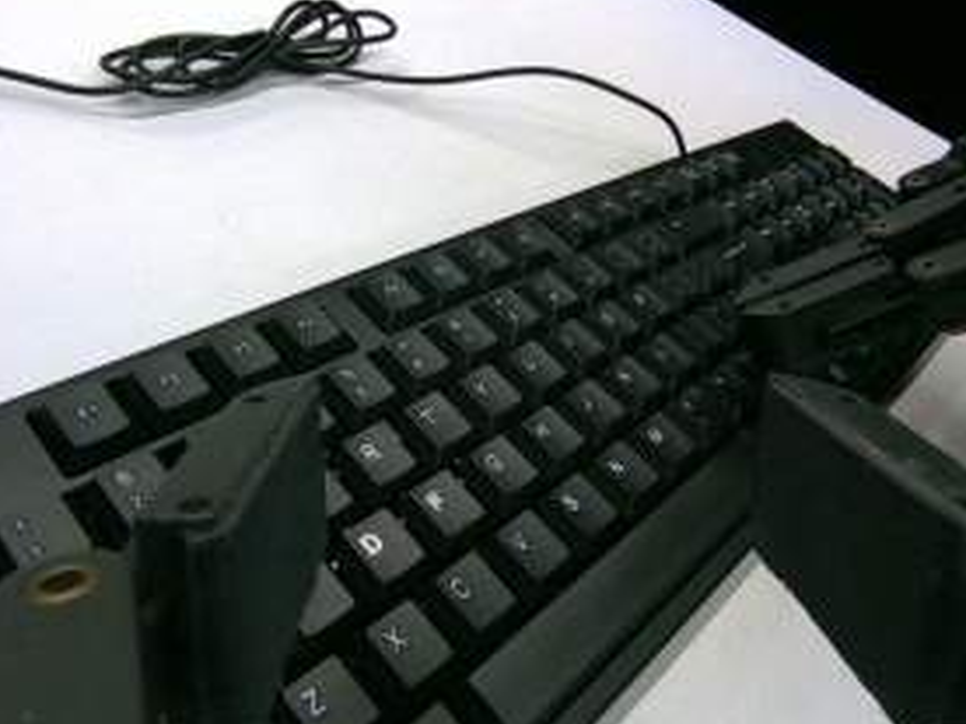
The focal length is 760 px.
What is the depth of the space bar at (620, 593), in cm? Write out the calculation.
Real span ≈ 1.6 cm
Endpoints: (594, 567), (646, 619)
Span in pixels = sqrt((646 - 594)^2 + (619 - 567)^2) = 74 px
Distance from the camera = focal length * real span / span in pixels = 760 * 1.6 / 74 = 16.4 cm
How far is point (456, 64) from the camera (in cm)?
37.7
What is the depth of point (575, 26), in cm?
46.1
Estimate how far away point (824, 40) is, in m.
0.649
